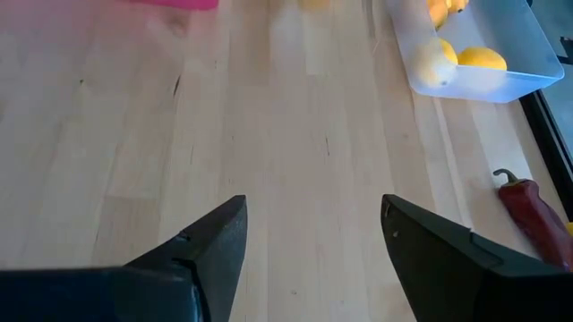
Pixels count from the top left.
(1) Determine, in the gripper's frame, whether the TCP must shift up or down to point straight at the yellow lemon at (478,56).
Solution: up
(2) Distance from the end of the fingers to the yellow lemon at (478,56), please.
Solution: 38.8 cm
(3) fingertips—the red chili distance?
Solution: 33.7 cm
